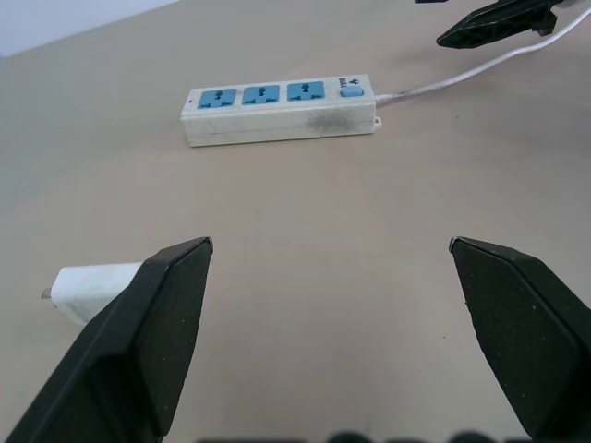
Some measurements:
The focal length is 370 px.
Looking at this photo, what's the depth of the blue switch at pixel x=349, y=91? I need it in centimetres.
31.1
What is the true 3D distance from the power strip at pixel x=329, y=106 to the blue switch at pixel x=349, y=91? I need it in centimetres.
2.2
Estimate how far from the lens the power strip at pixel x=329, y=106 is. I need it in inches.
12.1
